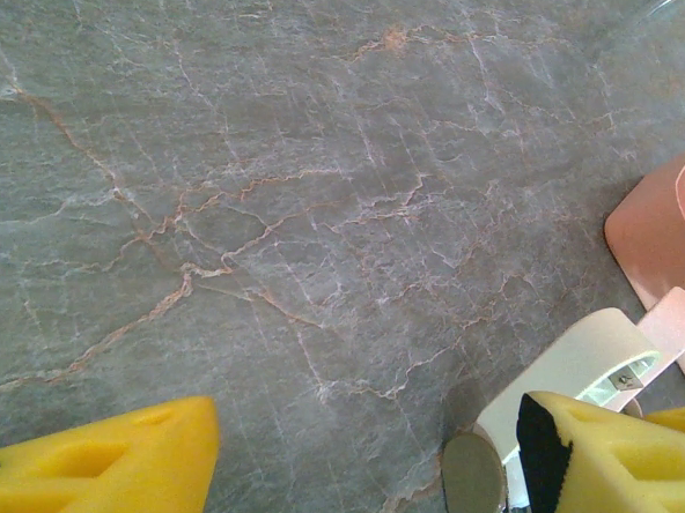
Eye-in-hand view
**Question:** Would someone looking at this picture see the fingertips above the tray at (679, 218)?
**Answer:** No

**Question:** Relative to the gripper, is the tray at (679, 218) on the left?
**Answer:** No

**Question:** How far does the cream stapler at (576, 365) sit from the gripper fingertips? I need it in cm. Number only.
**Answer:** 6

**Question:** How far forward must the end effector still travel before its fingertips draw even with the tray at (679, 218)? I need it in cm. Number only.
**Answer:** 14

